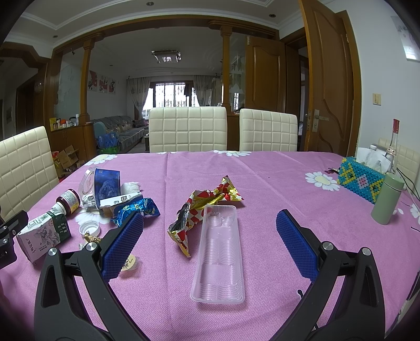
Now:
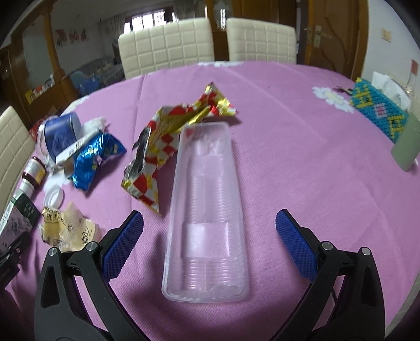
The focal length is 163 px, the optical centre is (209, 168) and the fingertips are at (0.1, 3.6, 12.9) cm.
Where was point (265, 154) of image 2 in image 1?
[260, 228]
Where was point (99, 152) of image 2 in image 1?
[143, 210]
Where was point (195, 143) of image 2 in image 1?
[212, 218]
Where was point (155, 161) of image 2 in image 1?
[187, 225]
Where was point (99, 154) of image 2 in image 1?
[143, 211]
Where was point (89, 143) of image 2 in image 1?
[133, 201]
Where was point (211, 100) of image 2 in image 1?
[225, 188]
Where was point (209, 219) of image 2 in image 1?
[220, 263]
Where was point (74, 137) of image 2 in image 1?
[119, 192]
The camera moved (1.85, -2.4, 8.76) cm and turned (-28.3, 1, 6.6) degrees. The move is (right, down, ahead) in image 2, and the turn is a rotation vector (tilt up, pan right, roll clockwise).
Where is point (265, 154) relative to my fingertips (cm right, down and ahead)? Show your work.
Match in image 1: (260, 228)
Lens distortion: too large to triangulate
Depth: about 17.8 cm
Right of the camera: about 6.4 cm
Down from the camera: about -1.6 cm
From the fingertips = (right, down, depth) - fingertips = (6.4, -1.6, 17.8) - (0.1, 3.6, 12.9) = (6.3, -5.2, 4.9) cm
Between the fingers? no
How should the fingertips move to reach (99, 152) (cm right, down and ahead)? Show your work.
Match in image 1: (143, 210)
Lens distortion: too large to triangulate
Depth: about 15.6 cm
Right of the camera: about -12.7 cm
Down from the camera: about -1.8 cm
From the fingertips = (right, down, depth) - fingertips = (-12.7, -1.8, 15.6) - (0.1, 3.6, 12.9) = (-12.8, -5.4, 2.7) cm
Between the fingers? no
